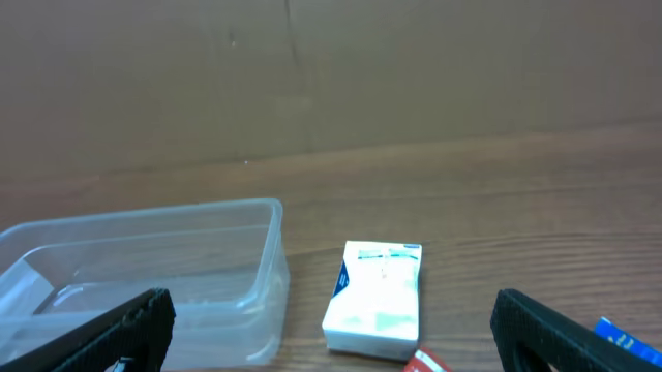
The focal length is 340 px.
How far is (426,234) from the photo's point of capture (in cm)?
41.4

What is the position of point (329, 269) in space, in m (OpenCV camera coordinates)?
(0.002, 0.098, 0.390)

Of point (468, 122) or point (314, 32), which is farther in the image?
point (468, 122)

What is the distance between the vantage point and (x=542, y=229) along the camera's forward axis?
392mm

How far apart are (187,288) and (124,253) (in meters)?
0.09

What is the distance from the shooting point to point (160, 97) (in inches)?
23.88

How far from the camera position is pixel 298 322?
1.106 ft

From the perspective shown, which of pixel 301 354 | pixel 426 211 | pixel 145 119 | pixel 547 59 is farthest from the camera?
pixel 145 119

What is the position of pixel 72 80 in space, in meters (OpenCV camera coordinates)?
(-0.459, -0.189, 0.598)

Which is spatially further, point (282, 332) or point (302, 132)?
point (302, 132)

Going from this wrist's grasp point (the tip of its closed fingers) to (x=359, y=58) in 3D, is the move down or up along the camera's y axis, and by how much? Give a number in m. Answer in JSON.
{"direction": "up", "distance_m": 0.242}

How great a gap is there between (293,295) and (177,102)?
434mm

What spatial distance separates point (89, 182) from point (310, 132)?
0.46 meters

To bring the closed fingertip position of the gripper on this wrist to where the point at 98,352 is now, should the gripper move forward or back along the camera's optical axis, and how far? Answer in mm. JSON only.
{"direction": "back", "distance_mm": 28}

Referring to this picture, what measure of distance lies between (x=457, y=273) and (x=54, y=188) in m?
0.77

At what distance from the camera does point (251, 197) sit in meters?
0.54

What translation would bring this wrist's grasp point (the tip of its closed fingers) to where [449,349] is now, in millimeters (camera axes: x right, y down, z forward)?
(107, 110, 197)

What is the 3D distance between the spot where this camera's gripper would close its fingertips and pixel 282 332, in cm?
26.5

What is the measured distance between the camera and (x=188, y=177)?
2.078ft

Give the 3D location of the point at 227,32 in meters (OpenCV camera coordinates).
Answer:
(-0.164, -0.247, 0.541)

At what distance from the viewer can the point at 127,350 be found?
77 millimetres

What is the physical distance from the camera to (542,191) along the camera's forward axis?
0.45 metres

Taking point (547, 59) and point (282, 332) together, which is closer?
point (282, 332)

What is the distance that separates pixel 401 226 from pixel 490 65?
32.0 cm

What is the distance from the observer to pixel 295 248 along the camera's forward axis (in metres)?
0.43

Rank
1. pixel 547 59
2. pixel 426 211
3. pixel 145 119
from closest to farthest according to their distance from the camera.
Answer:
pixel 426 211
pixel 547 59
pixel 145 119

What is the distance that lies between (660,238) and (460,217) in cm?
20.0
